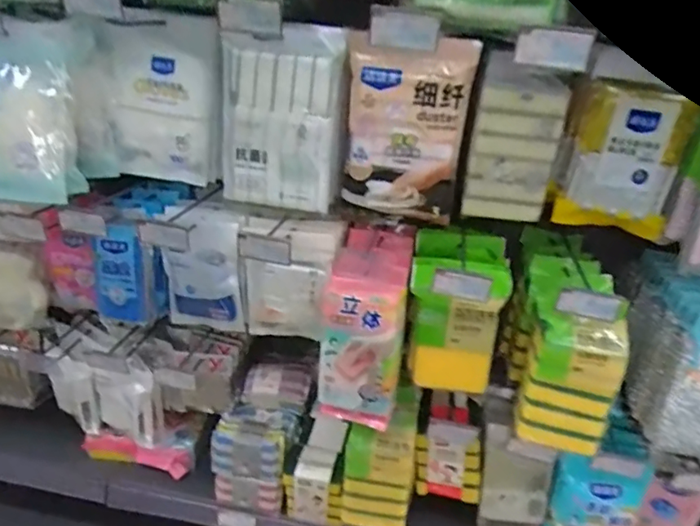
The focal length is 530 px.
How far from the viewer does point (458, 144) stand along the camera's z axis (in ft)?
2.459

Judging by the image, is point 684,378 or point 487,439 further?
point 487,439

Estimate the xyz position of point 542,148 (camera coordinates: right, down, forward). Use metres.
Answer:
(0.265, -0.158, 0.725)

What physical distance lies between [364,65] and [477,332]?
1.339 feet

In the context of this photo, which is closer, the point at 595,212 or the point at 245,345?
the point at 595,212

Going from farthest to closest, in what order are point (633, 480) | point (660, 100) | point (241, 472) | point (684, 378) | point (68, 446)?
point (68, 446) → point (241, 472) → point (633, 480) → point (684, 378) → point (660, 100)

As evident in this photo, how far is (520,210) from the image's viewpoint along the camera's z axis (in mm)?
772

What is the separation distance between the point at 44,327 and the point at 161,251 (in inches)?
13.27

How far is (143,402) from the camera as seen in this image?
93.3cm

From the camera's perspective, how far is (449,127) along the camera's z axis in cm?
73.7

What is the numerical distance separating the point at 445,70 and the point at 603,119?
0.218 m

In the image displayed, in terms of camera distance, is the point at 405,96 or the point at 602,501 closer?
the point at 405,96

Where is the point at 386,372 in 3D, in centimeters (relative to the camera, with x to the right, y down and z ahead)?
(5.4, 16.3, 78.6)

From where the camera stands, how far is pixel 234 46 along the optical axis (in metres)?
0.727

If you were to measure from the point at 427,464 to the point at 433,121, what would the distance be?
1.894 feet

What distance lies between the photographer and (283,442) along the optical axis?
0.959 metres

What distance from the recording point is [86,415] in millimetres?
1020

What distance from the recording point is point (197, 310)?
931 millimetres

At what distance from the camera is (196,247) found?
894mm

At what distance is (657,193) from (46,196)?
33.06 inches

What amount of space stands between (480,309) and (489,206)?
15.5cm

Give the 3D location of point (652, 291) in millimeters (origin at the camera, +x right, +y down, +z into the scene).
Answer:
(503, 48, 875)

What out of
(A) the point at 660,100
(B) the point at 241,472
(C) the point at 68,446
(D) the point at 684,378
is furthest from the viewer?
(C) the point at 68,446
